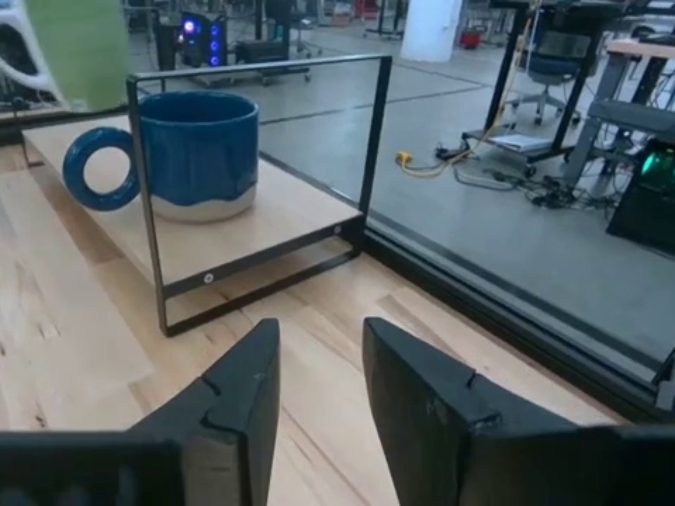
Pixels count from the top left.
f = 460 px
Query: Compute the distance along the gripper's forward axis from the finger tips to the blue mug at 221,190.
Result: Around 278 millimetres.
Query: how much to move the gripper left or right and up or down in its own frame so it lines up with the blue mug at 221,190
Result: Left 57 millimetres and down 28 millimetres.
